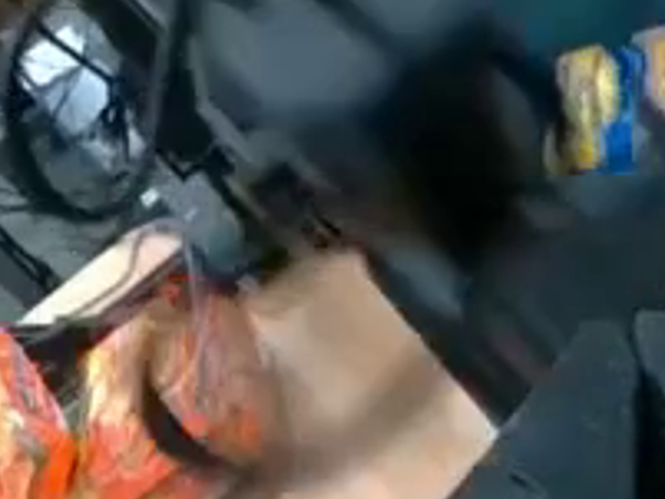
Relative to the camera, the surface at <306, 120> sits at a depth of 9.6 inches.
The surface at <133, 437> appears at a camera distance of 25.2 inches.
The surface at <392, 166> lies at roughly 9.8 inches from the camera.
The surface at <306, 252> and the surface at <435, 54> differ in depth, and the closer of them is the surface at <435, 54>.
Relative to the camera, the surface at <329, 398> sits at a depth of 26.1 inches.
Looking through the camera, the surface at <527, 153> is about 10.7 inches away.
The surface at <392, 166> lies at a distance from the surface at <527, 153> of about 1.6 inches.
